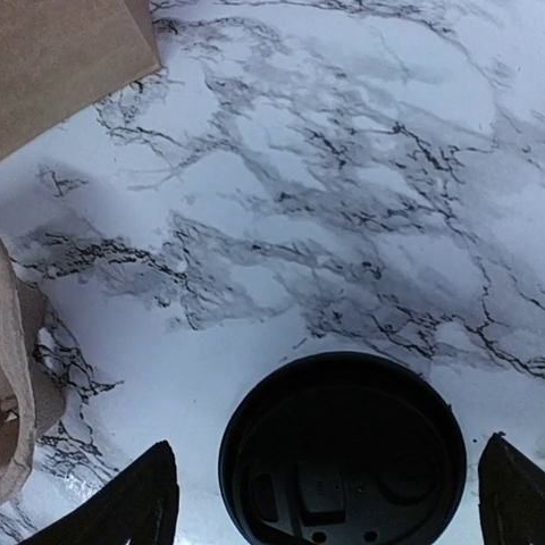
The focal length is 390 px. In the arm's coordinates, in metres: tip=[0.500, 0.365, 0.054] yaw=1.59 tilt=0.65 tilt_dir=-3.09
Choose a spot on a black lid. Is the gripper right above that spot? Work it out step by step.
Black lid: at (342, 451)
Where the gripper would land: (329, 447)
Gap right in the picture ≈ 0.004 m
Gap up in the picture ≈ -0.001 m
Picture right, in the arm's axes = (cos(yaw), sin(yaw)) = (cos(1.59), sin(1.59)) = (-0.019, 1.000)
Picture up, in the arm's axes = (-sin(yaw), cos(yaw)) = (-1.000, -0.019)
Move = gap right × picture right + gap up × picture up = 0.004 × (-0.019, 1.000) + (-0.001) × (-1.000, -0.019) = (0.001, 0.004) m
New position = tip + move = (0.500, 0.365) + (0.001, 0.004) = (0.501, 0.369) m
Length of the move = √(0.001² + 0.004²) = 0.004 m
Lined up (within 0.02 m)? 0.004 < 0.02, so yes
